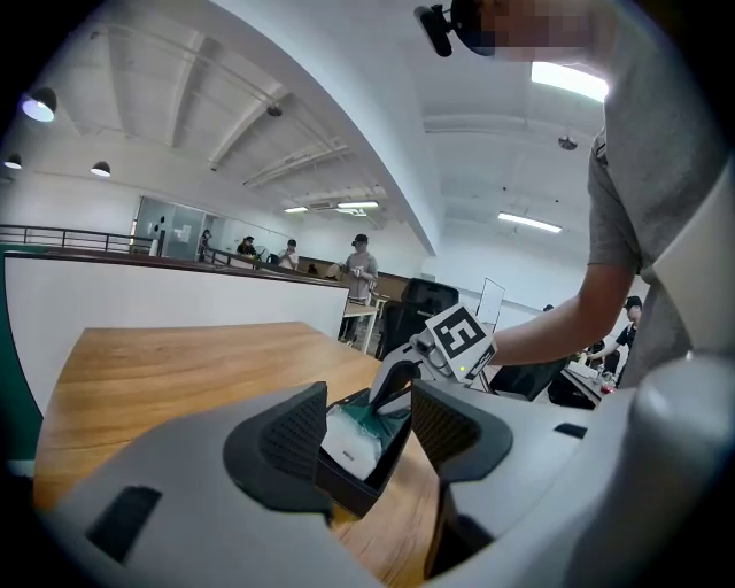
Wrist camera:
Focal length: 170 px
Operator: Could you estimate how far the point at x=472, y=329 is from the camera?
Robot: about 0.19 meters
Operator: Could you estimate how far the point at x=242, y=198 is from the camera?
Robot: about 4.58 meters
Operator: Estimate the distance that separates the point at x=472, y=329 and the point at x=340, y=347.
Robot: about 0.69 meters
Operator: what's the real distance the point at x=242, y=198 to the point at x=472, y=261
Robot: about 7.21 meters
